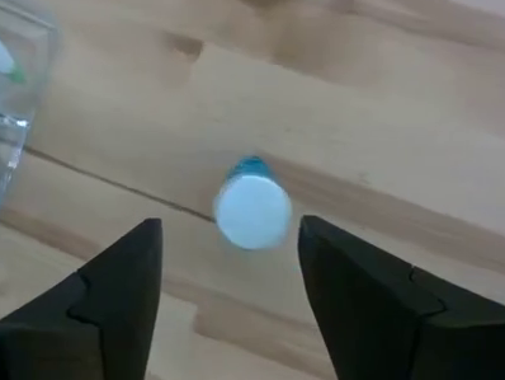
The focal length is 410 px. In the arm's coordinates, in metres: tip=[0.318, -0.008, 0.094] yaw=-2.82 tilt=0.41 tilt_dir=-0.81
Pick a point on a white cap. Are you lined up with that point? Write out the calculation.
White cap: pixel (250, 209)
Spot straight below the gripper: (244, 230)
Offset right in the picture ≈ 0.002 m
Offset up in the picture ≈ 0.007 m
Picture right, in the arm's axes = (cos(yaw), sin(yaw)) = (cos(-2.82), sin(-2.82)) = (-0.949, -0.316)
Picture up, in the arm's axes = (-sin(yaw), cos(yaw)) = (0.316, -0.949)
Move = offset right * picture right + offset up * picture up = 0.002 * (-0.949, -0.316) + 0.007 * (0.316, -0.949) = (0.000, -0.007) m
Target = tip + move = (0.318, -0.008) + (0.000, -0.007) = (0.318, -0.015) m
Distance to move = sqrt(0.000^2 + (-0.007)^2) = 0.007 m
Lined up (within 0.02 m)? 0.007 < 0.02, so yes
